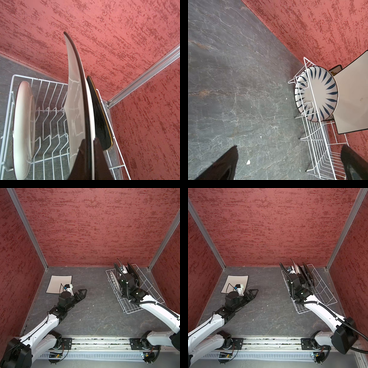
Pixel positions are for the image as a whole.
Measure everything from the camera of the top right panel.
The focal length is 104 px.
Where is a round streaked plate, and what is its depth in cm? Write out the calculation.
Location: (318, 93)
Edges: (308, 67), (323, 120)
Apparent span = √((323 − 308)² + (120 − 67)²) = 55 px
Real span ≈ 20.1 cm
Depth = focal length × real span ÷ apparent span = 104 × 20.1 ÷ 55 = 38.0 cm
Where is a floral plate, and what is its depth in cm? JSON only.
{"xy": [335, 70], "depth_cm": 47.0}
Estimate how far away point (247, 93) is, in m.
0.287
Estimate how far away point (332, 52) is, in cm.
64.3
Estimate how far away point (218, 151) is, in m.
0.198
